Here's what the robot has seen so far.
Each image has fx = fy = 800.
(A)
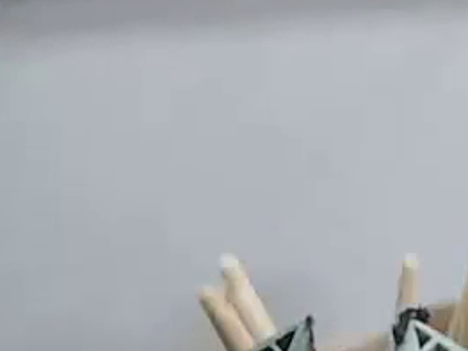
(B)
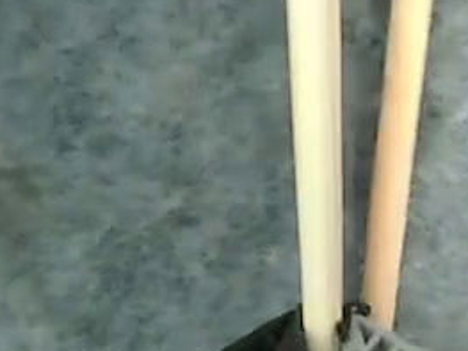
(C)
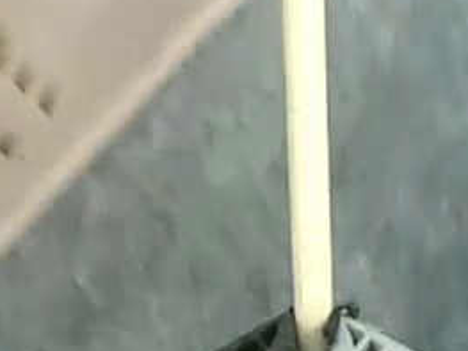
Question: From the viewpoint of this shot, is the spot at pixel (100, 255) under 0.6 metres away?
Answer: Yes.

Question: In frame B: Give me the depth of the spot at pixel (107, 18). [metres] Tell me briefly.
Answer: It's about 0.122 metres away.

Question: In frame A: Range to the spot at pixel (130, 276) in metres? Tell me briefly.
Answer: Approximately 0.449 metres.

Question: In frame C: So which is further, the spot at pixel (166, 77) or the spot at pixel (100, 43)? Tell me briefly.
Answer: The spot at pixel (166, 77).

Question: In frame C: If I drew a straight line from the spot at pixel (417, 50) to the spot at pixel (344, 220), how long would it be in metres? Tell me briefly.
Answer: Roughly 0.059 metres in a straight line.

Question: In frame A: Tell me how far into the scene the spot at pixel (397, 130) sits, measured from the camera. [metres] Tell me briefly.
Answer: 0.426 metres.

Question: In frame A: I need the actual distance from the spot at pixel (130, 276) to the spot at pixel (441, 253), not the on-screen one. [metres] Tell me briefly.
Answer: They're about 0.178 metres apart.

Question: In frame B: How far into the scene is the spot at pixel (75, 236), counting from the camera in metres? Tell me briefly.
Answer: 0.132 metres or so.

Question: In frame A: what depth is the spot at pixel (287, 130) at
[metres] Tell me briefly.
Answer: Estimated at 0.422 metres.

